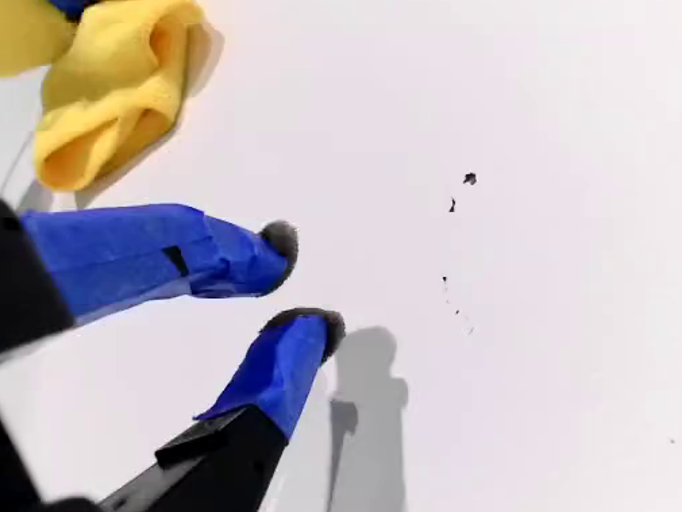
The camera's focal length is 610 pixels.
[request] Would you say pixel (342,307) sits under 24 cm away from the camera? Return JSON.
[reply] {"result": true}
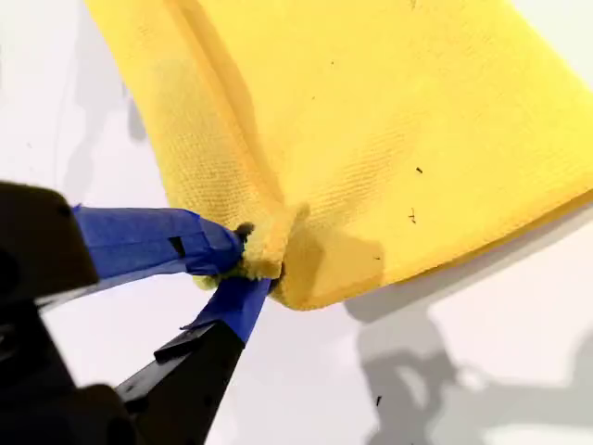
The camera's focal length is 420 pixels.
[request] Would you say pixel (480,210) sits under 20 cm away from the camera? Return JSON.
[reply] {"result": true}
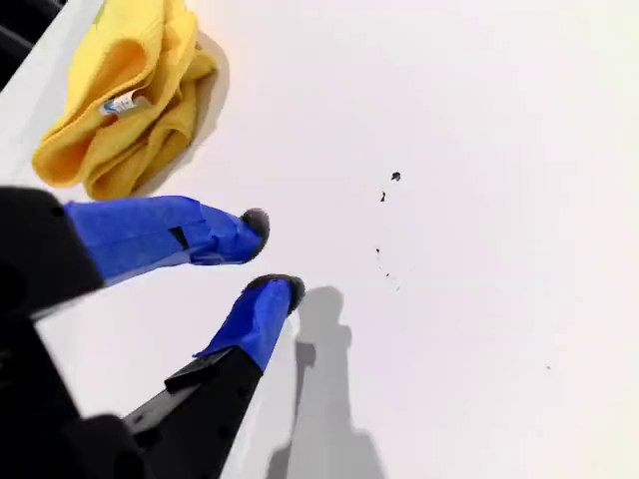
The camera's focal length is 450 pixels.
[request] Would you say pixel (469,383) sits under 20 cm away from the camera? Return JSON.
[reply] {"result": true}
